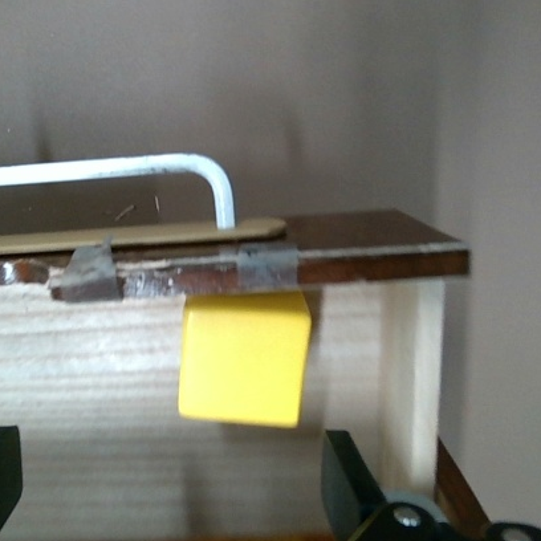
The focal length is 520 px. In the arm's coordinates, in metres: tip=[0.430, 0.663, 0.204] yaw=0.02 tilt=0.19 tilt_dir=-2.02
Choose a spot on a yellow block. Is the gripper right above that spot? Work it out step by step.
Yellow block: pixel (243, 360)
Going straight down, the gripper lands at: (190, 377)
Error right in the picture ≈ 0.021 m
Error up in the picture ≈ 0.008 m
Picture right, in the arm's axes = (cos(yaw), sin(yaw)) = (cos(0.02), sin(0.02)) = (1.000, 0.020)
Picture up, in the arm's axes = (-sin(yaw), cos(yaw)) = (-0.020, 1.000)
Move = error right · picture right + error up · picture up = 0.021 · (1.000, 0.020) + 0.008 · (-0.020, 1.000) = (0.021, 0.008) m
Target = tip + move = (0.430, 0.663) + (0.021, 0.008) = (0.451, 0.671) m
Length of the move = √(0.021² + 0.008²) = 0.022 m
Lined up (within 0.02 m)? 0.022 ≥ 0.02, so no
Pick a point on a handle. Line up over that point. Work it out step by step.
Handle: pixel (36, 177)
Going straight down, the gripper lands at: (190, 377)
Error right in the picture ≈ -0.061 m
Error up in the picture ≈ 0.076 m
Picture right, in the arm's axes = (cos(yaw), sin(yaw)) = (cos(0.02), sin(0.02)) = (1.000, 0.020)
Picture up, in the arm's axes = (-sin(yaw), cos(yaw)) = (-0.020, 1.000)
Move = error right · picture right + error up · picture up = -0.061 · (1.000, 0.020) + 0.076 · (-0.020, 1.000) = (-0.063, 0.075) m
Target = tip + move = (0.430, 0.663) + (-0.063, 0.075) = (0.367, 0.738) m
Length of the move = √((-0.063)² + 0.075²) = 0.098 m
Lined up already (within 0.02 m)? 0.098 ≥ 0.02, so no
